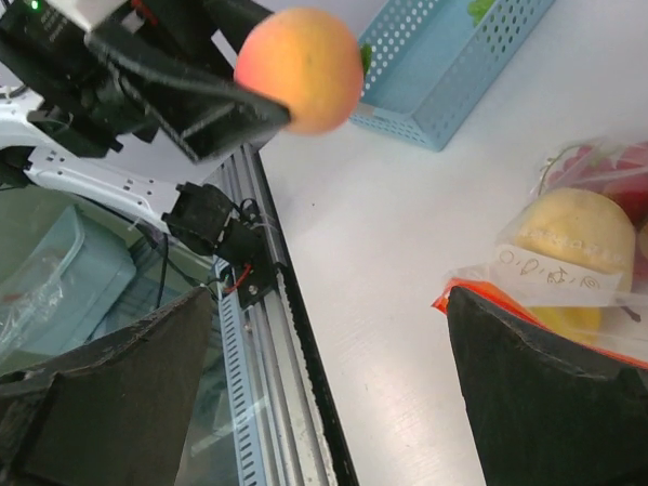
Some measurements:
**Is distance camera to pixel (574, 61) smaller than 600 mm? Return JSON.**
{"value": true}

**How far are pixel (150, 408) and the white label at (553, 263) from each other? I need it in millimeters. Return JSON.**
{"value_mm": 259}

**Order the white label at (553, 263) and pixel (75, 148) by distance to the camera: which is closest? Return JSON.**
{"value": "white label at (553, 263)"}

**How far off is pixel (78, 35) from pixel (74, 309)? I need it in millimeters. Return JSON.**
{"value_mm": 716}

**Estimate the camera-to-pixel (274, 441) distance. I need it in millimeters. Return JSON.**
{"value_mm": 479}

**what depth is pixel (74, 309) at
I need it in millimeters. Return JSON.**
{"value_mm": 869}

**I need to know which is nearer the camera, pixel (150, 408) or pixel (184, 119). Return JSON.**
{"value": "pixel (150, 408)"}

